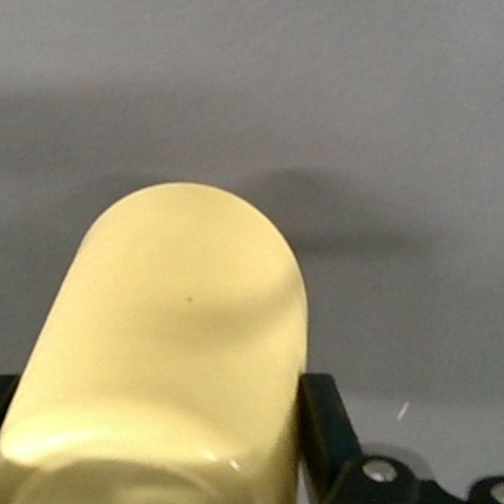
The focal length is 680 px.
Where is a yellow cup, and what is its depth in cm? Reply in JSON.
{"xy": [141, 473], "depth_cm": 10.8}
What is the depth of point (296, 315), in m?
0.165
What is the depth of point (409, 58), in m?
0.212
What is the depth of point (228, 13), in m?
0.215
